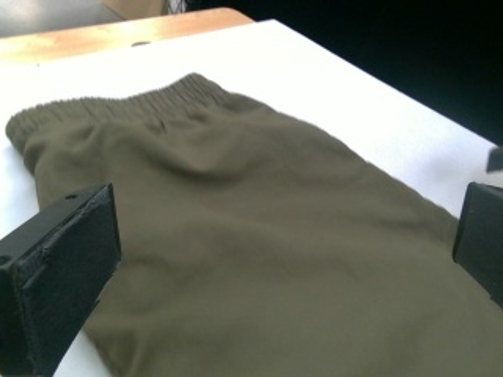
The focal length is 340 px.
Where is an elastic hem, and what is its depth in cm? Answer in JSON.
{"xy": [192, 93], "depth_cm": 31.8}
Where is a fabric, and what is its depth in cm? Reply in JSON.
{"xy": [288, 277], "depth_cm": 22.0}
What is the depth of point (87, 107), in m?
0.266
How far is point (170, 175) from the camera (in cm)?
24.2
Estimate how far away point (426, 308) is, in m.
0.236
